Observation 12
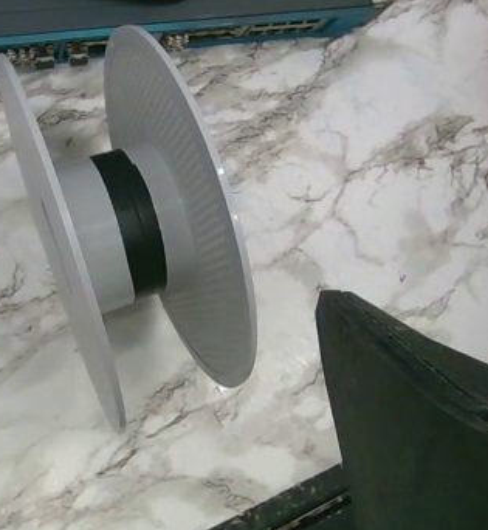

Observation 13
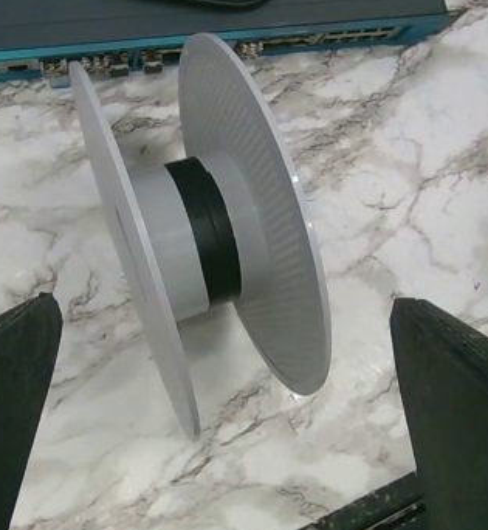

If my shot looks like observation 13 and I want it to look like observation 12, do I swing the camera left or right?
Right.
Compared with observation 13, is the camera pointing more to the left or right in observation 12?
Right.
